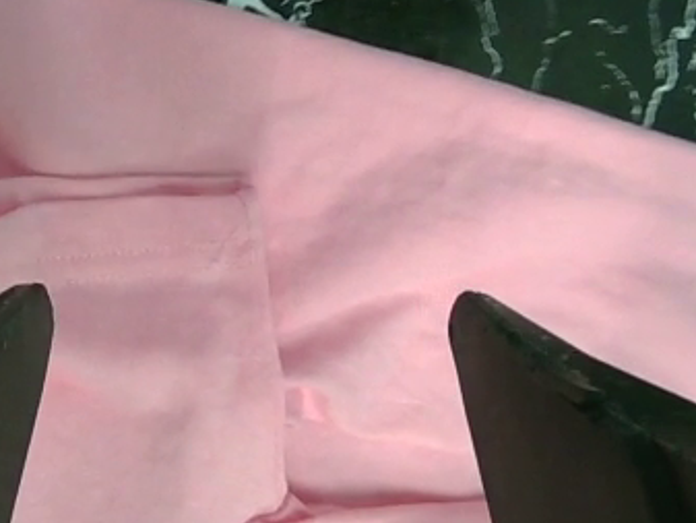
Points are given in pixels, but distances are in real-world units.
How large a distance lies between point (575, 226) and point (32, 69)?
18.0 cm

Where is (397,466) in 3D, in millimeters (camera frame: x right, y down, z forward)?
(16, 68, 275)

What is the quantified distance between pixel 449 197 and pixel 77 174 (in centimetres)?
11.5

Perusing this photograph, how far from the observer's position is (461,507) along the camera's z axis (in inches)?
11.51

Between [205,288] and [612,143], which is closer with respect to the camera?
[205,288]

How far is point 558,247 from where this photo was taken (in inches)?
10.89

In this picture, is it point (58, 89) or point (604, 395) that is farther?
point (58, 89)

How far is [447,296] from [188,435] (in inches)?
3.62

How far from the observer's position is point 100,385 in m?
0.208

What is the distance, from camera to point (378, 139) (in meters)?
0.238

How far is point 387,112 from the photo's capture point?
23.6 centimetres

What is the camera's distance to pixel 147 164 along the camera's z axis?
202 mm

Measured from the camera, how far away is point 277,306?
0.786 ft

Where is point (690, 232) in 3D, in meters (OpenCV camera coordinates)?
(0.120, -0.011, 0.297)

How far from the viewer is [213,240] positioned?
21.8cm

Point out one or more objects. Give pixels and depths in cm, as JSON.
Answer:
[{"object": "cloth", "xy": [424, 164], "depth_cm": 24.7}]

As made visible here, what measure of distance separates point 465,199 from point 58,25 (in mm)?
133

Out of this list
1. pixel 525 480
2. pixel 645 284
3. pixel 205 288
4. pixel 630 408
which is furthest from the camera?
pixel 645 284
